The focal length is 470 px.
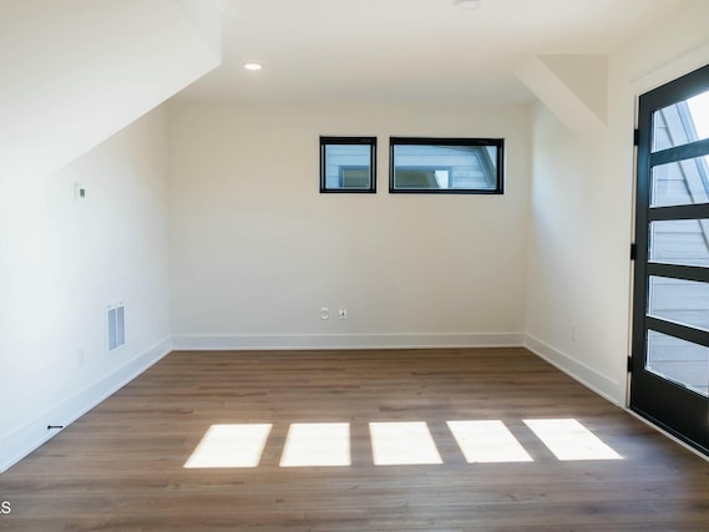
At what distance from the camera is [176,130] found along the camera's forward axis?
492 cm

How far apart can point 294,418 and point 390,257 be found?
2.36 m

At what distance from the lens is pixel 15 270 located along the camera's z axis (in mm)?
2604

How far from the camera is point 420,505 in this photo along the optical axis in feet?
6.91

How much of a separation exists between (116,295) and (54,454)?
4.67ft

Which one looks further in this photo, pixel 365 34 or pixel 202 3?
pixel 365 34

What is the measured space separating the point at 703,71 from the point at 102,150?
394 centimetres

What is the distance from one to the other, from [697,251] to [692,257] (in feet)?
0.17

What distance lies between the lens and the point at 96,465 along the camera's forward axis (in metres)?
2.51

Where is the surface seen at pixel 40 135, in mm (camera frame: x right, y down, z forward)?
(-1592, -664, 2420)

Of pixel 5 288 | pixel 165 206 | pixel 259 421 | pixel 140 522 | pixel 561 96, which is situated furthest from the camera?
pixel 165 206

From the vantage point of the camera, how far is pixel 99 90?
2415 millimetres

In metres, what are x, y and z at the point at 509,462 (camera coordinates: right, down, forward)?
(0.83, 1.06, 2.49)

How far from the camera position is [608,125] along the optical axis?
3.43m

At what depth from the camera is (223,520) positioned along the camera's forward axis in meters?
2.02

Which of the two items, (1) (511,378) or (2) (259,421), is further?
(1) (511,378)

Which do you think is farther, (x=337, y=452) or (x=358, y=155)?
(x=358, y=155)

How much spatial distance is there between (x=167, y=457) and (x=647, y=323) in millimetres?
3054

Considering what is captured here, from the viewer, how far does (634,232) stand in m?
3.13

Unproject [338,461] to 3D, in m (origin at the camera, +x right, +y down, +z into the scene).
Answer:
(-0.09, 1.05, 2.52)

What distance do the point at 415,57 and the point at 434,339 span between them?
9.48ft

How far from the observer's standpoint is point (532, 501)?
2.12m

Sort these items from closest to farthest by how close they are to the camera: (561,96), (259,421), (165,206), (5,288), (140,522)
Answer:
(140,522), (5,288), (259,421), (561,96), (165,206)
